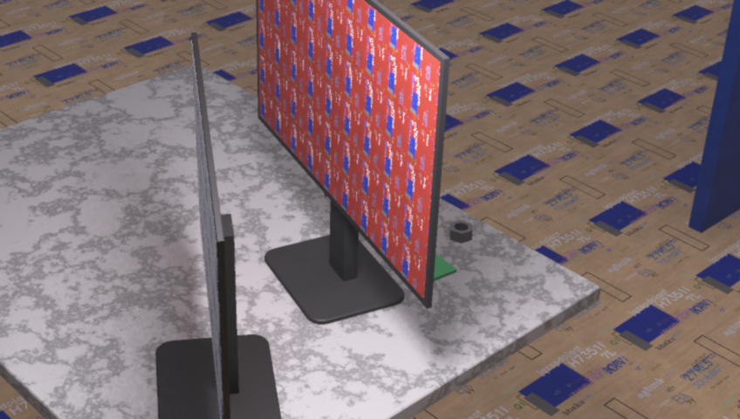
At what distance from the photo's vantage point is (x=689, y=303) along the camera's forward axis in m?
3.238

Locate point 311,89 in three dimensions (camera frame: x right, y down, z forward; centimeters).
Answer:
(-9.2, -18.8, 193.8)

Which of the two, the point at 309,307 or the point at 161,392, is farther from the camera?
the point at 309,307

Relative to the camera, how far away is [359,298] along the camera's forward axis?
6.494ft

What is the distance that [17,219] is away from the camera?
7.087 ft

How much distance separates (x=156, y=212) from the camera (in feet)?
7.199

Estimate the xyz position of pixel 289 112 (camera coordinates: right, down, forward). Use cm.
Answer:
(-13.3, -16.1, 204.5)

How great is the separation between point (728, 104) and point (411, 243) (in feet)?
6.064

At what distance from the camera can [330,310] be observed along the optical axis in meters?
1.949

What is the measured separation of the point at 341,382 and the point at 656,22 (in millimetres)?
3360

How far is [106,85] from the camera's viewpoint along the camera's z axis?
4199 millimetres

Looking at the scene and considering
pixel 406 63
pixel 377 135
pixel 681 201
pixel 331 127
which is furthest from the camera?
pixel 681 201

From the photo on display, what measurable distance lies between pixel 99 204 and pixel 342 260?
495 millimetres

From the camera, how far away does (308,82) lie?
1.941m

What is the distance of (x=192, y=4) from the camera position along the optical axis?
481.0cm

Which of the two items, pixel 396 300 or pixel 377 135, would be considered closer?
pixel 377 135

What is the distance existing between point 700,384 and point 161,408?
5.361 feet
